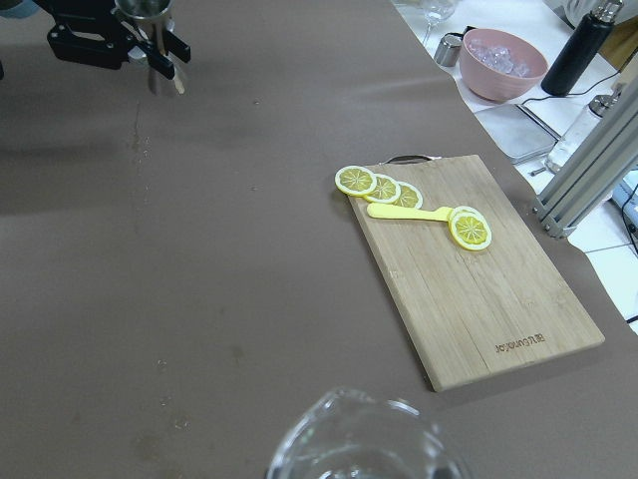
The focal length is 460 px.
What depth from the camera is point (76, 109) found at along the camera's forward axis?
664 mm

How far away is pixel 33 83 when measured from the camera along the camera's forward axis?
0.681 m

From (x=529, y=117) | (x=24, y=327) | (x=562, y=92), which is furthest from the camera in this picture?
(x=562, y=92)

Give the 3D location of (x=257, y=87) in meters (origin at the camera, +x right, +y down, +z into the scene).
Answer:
(-0.105, -0.252, 0.773)

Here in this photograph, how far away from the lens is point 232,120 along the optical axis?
0.711m

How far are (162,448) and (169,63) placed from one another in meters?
0.365

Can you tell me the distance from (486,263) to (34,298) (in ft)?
1.747

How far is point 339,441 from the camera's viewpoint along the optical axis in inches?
17.77

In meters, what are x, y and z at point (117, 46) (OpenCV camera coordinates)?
(-0.191, -0.180, 0.432)

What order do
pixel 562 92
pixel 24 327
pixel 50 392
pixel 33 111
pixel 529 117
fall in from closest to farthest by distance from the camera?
pixel 50 392 → pixel 24 327 → pixel 33 111 → pixel 529 117 → pixel 562 92

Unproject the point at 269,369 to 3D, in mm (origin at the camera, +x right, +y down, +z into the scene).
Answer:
(-53, 138, 484)

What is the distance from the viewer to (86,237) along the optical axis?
1.770 ft

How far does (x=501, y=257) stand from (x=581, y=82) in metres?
0.844

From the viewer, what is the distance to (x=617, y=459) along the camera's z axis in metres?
0.492

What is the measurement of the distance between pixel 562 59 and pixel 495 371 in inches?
34.78

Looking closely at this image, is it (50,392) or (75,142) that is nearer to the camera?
(50,392)

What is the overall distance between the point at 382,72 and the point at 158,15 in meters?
0.530

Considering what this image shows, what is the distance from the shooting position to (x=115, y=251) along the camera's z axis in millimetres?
535

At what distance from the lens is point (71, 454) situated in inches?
15.93

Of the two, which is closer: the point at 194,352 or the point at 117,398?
the point at 117,398

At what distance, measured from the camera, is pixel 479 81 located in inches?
39.40

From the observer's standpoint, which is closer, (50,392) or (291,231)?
(50,392)

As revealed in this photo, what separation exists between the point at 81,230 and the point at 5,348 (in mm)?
154
